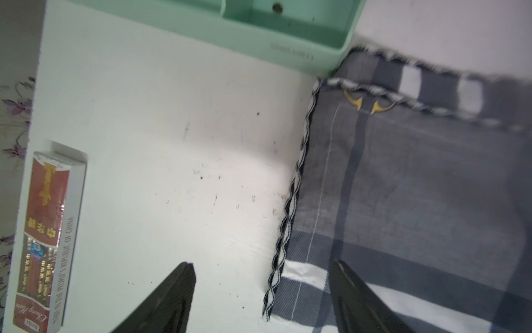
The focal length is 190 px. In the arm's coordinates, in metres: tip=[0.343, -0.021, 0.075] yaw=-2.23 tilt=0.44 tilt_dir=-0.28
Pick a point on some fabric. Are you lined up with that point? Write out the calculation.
Fabric: at (411, 193)
Going straight down, the gripper lands at: (278, 217)
Error right in the picture ≈ 0.106 m
Error up in the picture ≈ 0.025 m
Picture right, in the arm's axes = (cos(yaw), sin(yaw)) = (cos(-2.23), sin(-2.23)) = (-0.612, -0.790)
Picture up, in the arm's axes = (-sin(yaw), cos(yaw)) = (0.790, -0.612)
Move = error right × picture right + error up × picture up = 0.106 × (-0.612, -0.790) + 0.025 × (0.790, -0.612) = (-0.045, -0.099) m
Target = tip + move = (0.343, -0.021) + (-0.045, -0.099) = (0.298, -0.120) m
Length of the move = √((-0.045)² + (-0.099)²) = 0.109 m
Lined up (within 0.02 m)? 0.109 ≥ 0.02, so no
